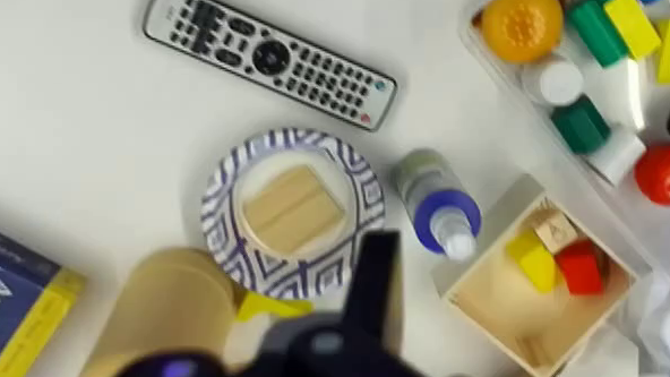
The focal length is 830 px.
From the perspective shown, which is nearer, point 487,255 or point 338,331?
point 338,331

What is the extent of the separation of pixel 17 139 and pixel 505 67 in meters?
0.383

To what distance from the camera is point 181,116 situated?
678mm

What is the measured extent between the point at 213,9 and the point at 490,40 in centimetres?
21.3

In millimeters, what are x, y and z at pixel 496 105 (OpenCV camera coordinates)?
(135, -69, 683)

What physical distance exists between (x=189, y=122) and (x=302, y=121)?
87mm

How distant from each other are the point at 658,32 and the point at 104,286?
499 mm

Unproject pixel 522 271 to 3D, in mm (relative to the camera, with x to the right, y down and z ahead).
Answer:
(157, 70, 682)

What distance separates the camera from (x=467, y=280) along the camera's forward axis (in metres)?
0.705

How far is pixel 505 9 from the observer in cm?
62.8

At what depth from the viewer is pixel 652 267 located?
712 mm

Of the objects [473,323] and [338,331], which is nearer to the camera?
[338,331]

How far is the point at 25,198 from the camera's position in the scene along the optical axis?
0.694 meters

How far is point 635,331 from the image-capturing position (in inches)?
27.96

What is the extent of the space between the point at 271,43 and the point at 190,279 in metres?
0.192

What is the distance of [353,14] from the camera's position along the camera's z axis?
0.660 m

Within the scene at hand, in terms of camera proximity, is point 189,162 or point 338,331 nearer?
point 338,331

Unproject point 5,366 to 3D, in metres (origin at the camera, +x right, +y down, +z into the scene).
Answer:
(-0.250, 0.137, 0.696)

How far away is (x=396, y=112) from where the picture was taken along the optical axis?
682mm

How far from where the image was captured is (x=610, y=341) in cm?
70.9

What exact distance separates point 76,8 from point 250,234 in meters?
0.215
